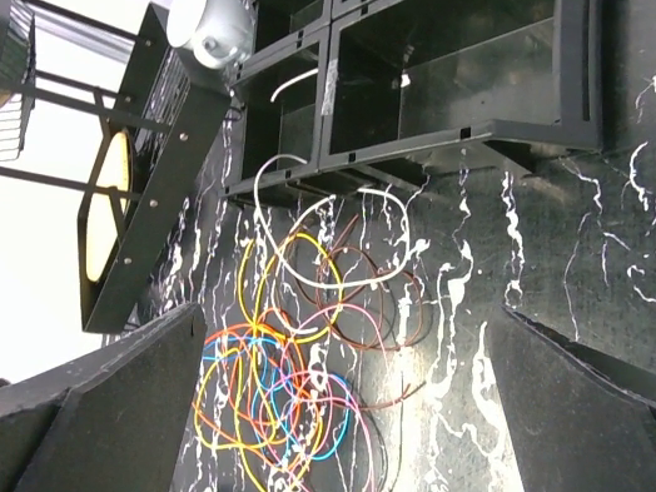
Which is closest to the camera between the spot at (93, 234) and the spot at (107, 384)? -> The spot at (107, 384).
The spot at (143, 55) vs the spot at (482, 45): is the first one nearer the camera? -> No.
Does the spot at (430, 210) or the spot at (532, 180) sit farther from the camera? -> The spot at (430, 210).
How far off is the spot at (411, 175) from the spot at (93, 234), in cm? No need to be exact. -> 63 cm.
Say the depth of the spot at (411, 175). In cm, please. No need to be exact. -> 37 cm.
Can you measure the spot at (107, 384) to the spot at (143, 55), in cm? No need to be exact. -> 77 cm.
